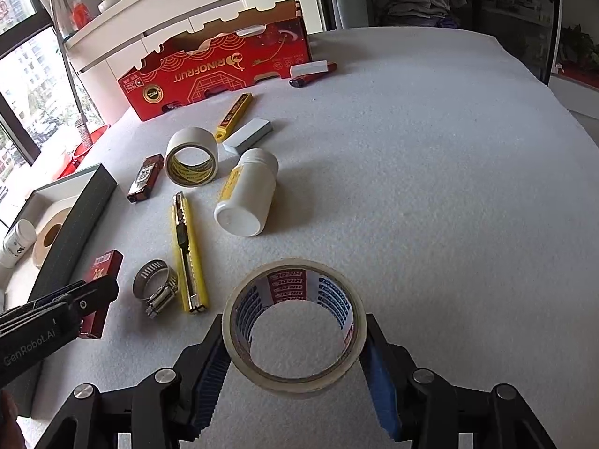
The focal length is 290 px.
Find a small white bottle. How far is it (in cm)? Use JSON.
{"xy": [241, 212], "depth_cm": 17.8}
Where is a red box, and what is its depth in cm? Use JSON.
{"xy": [108, 262], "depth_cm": 18.0}
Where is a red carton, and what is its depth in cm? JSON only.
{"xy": [246, 49], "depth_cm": 31.4}
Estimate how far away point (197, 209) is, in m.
0.231
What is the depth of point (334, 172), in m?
0.221
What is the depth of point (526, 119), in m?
0.219
